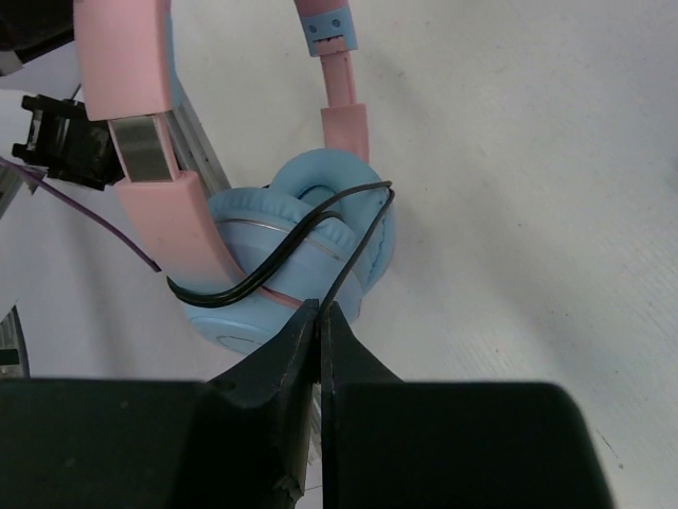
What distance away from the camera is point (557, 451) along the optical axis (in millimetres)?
31

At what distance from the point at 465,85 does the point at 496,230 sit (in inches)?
4.58

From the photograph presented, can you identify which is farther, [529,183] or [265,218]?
[529,183]

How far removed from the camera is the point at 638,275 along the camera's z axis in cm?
24.2

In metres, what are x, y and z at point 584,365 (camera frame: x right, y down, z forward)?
(0.150, 0.064, 0.252)

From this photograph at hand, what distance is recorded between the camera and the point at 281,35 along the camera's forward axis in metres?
0.435

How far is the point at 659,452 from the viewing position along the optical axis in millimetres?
228

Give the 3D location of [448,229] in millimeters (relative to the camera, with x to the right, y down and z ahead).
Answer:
(82, -23, 310)

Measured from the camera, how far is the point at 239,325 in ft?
0.508

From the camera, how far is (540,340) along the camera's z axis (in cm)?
26.7

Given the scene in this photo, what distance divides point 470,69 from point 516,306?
0.595ft

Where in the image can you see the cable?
(366, 188)

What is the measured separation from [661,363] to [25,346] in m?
0.872

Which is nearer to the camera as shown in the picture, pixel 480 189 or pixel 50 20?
pixel 50 20

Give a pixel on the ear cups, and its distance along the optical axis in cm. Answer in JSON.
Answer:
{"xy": [307, 265], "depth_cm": 15.7}

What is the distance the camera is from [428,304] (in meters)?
0.313

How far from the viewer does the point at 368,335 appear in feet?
1.109

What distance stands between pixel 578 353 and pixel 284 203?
20.9 cm

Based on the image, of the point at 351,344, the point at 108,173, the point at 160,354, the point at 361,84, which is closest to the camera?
the point at 351,344
